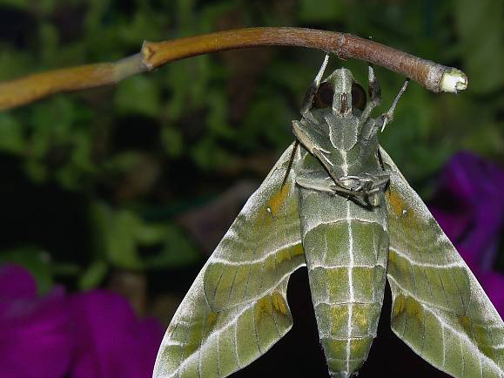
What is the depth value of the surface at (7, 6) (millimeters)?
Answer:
289
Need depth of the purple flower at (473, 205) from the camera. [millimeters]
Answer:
255
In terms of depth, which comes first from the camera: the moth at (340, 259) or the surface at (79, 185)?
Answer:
moth at (340, 259)
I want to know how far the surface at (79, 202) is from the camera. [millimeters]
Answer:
286
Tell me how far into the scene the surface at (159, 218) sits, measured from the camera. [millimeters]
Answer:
298
